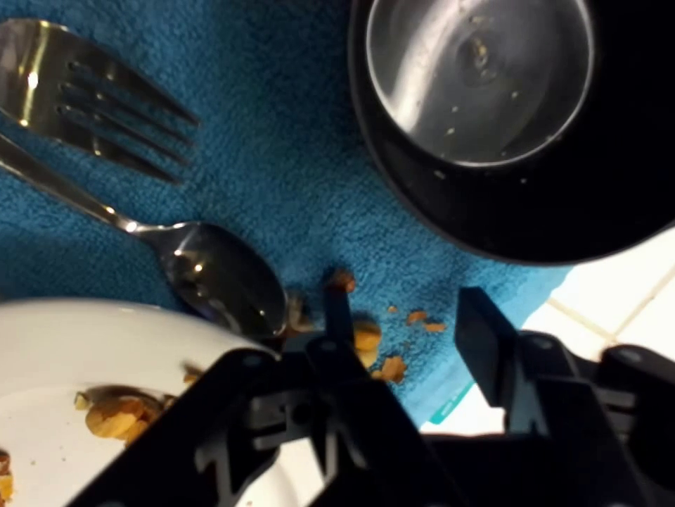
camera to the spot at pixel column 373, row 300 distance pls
18.1 cm.
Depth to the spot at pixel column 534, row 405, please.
10.3 cm.
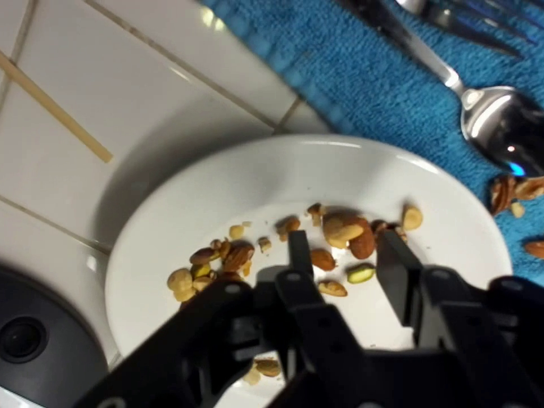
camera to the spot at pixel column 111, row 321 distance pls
22.1 cm.
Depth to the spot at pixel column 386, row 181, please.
18.6 cm.
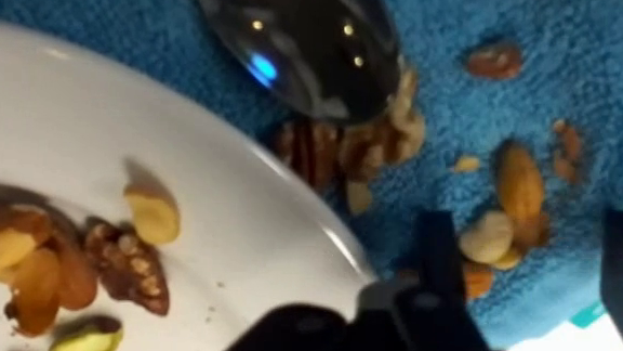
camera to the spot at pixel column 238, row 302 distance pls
17.6 cm.
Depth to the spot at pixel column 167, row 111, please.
14.8 cm.
